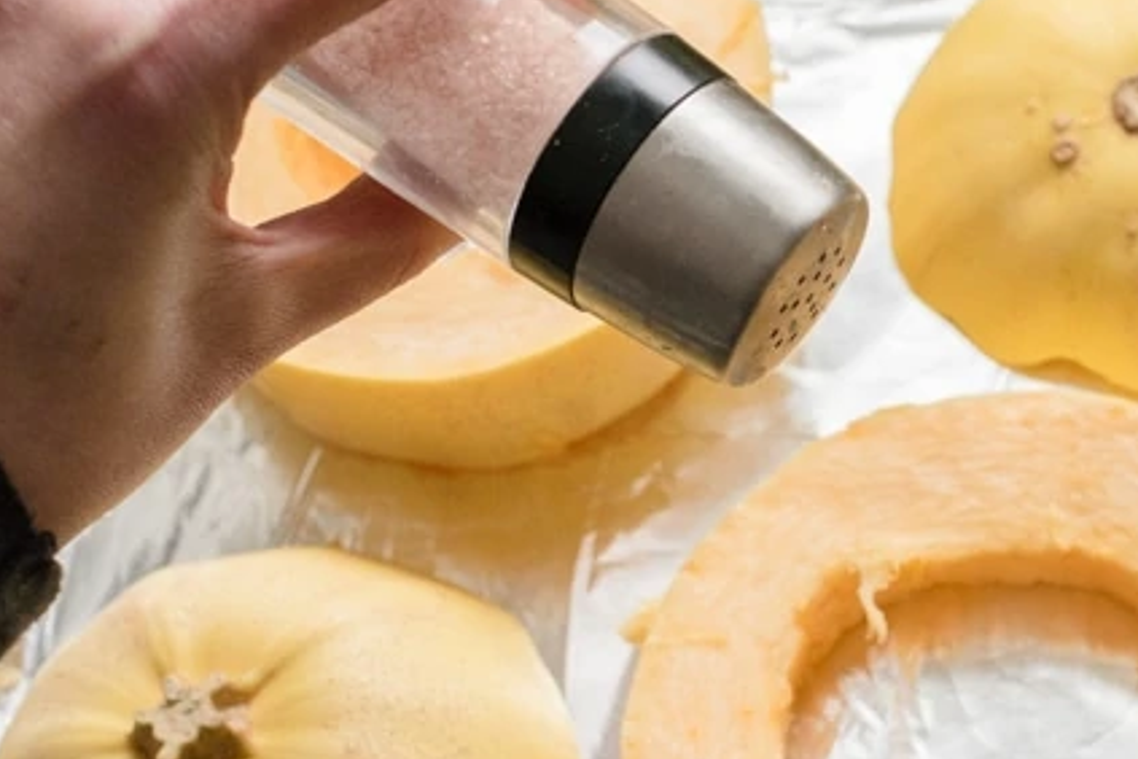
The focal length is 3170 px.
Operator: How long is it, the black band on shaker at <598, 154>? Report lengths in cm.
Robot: About 4.0 centimeters.
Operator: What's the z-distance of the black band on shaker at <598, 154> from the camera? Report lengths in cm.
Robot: About 44.4 centimeters.
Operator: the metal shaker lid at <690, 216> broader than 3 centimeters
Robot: Yes.
